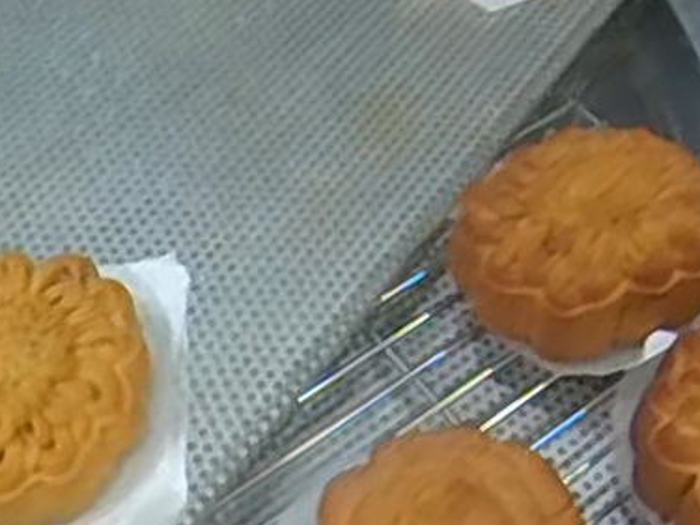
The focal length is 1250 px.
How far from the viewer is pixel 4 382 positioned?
363mm

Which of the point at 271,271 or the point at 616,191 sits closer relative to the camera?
the point at 616,191

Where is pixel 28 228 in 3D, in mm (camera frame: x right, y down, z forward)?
(-112, -12, 443)

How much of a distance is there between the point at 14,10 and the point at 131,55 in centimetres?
5.6

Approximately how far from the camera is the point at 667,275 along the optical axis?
0.386 meters

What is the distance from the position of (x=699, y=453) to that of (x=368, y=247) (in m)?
0.139

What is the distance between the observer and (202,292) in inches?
16.59

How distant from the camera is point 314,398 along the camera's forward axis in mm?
428

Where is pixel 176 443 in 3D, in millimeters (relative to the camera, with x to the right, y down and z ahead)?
(-52, 54, 384)

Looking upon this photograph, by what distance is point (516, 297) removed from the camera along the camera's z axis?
15.31 inches

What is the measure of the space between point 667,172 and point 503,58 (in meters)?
0.124

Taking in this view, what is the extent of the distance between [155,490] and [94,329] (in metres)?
0.052

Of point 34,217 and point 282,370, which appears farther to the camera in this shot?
point 34,217

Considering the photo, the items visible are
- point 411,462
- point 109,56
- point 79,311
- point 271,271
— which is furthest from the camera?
point 109,56

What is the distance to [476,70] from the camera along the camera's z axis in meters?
0.491

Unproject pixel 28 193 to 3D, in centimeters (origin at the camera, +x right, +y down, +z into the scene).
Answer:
(-11.4, -2.5, 45.1)

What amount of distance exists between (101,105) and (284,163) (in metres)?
0.076

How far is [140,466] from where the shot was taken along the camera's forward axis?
0.380 m

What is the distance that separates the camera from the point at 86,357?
0.376m

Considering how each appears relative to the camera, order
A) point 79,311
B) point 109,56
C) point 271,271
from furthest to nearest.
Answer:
point 109,56, point 271,271, point 79,311

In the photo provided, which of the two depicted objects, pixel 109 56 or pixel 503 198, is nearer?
pixel 503 198

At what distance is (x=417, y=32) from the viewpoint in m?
0.504

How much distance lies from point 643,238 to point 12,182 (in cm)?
22.5
